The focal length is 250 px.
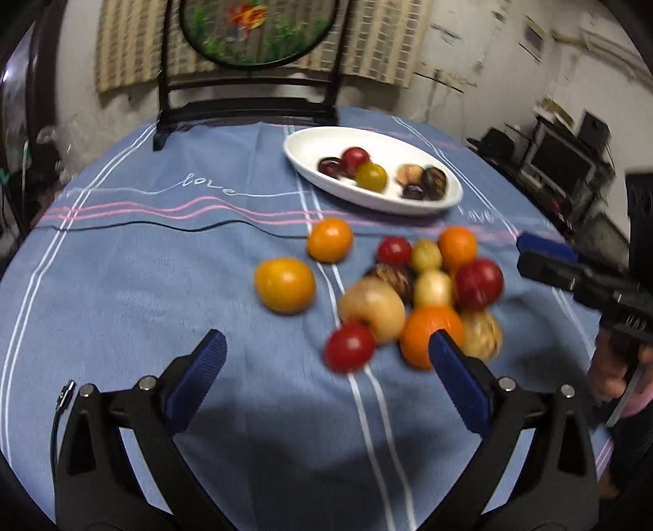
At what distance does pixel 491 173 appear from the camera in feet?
1.56

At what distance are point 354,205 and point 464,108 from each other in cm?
132.6

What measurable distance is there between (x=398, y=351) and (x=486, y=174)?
0.50m

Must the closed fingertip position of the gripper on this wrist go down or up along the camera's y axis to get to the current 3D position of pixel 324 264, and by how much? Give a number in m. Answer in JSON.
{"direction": "up", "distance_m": 0.030}

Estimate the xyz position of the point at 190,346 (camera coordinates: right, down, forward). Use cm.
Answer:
(-8.6, 5.6, 13.5)

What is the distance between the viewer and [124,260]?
0.537 feet

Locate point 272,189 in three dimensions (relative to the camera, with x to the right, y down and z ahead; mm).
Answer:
(-62, -79, 272)

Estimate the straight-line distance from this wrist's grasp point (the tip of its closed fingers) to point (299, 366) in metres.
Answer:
0.04

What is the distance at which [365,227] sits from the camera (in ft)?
0.82

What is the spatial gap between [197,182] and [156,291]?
13.7cm

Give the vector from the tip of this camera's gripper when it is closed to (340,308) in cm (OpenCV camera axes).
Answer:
(0.9, -0.4, 2.5)

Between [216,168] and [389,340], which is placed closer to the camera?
[389,340]

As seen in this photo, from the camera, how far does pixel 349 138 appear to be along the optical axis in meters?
0.39

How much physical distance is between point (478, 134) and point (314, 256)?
59.95 inches

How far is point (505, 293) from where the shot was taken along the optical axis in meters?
0.22

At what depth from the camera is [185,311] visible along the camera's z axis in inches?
5.94

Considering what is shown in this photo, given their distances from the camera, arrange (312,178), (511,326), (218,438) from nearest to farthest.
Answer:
(218,438) < (511,326) < (312,178)

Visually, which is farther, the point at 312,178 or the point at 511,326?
the point at 312,178

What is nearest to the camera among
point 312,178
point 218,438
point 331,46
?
point 218,438

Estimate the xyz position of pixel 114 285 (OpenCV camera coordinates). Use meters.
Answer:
(-0.169, 0.021, 0.146)

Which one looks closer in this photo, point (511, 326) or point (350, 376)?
point (350, 376)

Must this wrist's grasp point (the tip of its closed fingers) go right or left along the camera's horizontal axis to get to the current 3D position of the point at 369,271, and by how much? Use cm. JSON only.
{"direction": "right", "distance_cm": 3.3}

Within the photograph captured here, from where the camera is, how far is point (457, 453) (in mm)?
106

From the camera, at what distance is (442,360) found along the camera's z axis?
94 mm

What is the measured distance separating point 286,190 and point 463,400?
0.26 m

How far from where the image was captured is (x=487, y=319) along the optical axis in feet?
0.51

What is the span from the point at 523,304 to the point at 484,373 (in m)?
0.21
